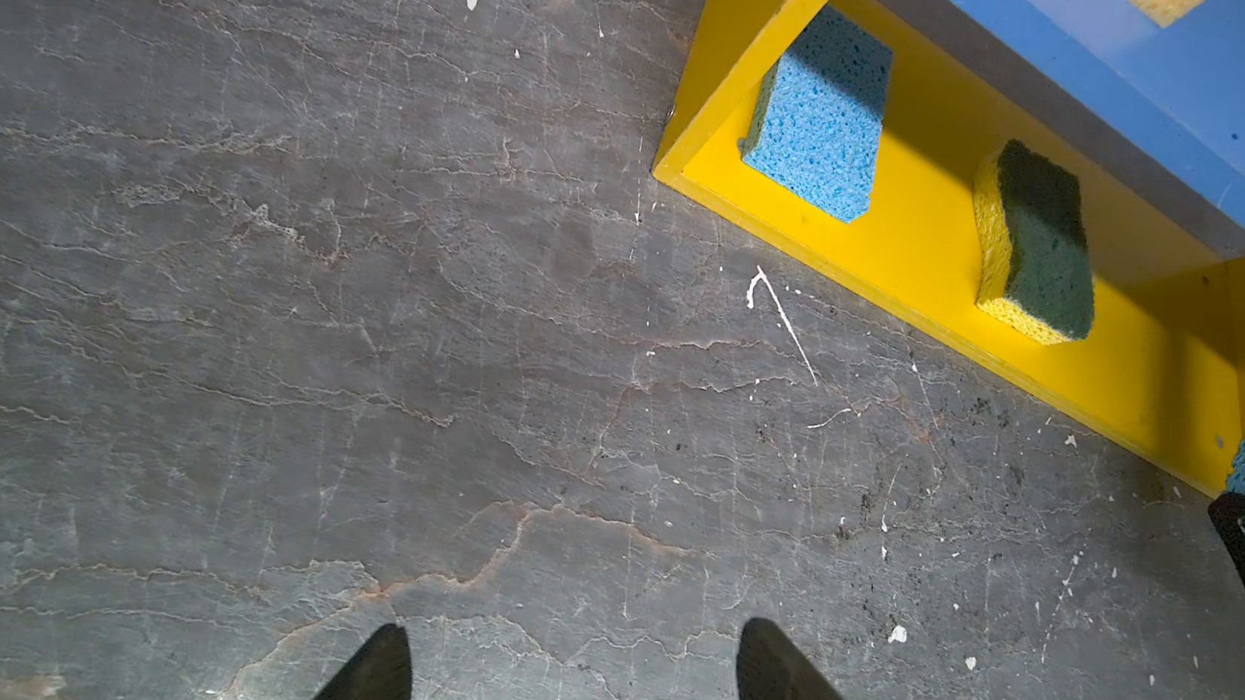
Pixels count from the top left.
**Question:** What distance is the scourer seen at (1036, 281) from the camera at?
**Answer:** Approx. 30.4 centimetres

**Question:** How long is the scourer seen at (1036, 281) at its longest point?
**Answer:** Approx. 11.7 centimetres

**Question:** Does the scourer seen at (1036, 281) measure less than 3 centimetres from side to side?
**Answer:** No

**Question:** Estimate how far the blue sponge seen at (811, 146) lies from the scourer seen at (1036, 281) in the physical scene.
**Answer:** Approx. 16.5 centimetres

